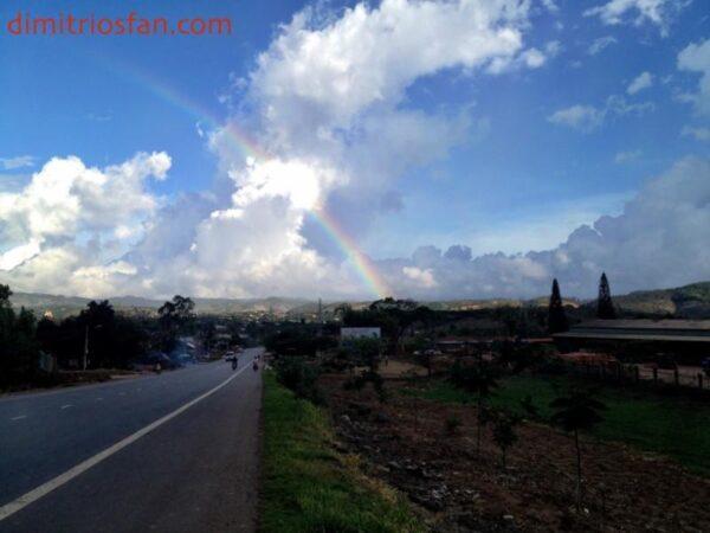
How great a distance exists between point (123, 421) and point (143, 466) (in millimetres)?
7746

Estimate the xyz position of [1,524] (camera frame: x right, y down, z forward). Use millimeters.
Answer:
(-3884, 2830, 6680)

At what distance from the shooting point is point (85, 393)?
97.9ft

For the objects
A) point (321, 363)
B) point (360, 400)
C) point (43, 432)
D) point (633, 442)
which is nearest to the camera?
point (43, 432)

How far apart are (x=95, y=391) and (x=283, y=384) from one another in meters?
10.5

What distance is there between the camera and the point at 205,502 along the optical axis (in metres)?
7.91

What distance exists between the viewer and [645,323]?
76.5 meters

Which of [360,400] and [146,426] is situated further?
[360,400]

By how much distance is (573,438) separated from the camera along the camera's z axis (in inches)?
906

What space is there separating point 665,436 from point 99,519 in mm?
22602

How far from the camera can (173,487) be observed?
8.78m

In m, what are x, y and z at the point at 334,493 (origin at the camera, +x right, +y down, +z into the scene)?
(-0.28, 3.07, 8.24)

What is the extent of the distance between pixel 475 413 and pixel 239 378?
84.0ft

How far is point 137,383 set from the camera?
1687 inches

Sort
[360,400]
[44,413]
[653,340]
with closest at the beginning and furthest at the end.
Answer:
[44,413], [360,400], [653,340]

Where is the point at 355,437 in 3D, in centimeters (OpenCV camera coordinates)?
(2, 551, 1956)

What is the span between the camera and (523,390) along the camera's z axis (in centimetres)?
4191

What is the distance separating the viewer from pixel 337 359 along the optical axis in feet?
257

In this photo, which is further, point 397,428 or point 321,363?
point 321,363

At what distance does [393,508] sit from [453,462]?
9.35 m

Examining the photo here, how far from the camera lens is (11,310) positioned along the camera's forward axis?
44375mm

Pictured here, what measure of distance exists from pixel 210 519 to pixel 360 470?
204 inches

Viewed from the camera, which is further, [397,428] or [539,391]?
[539,391]
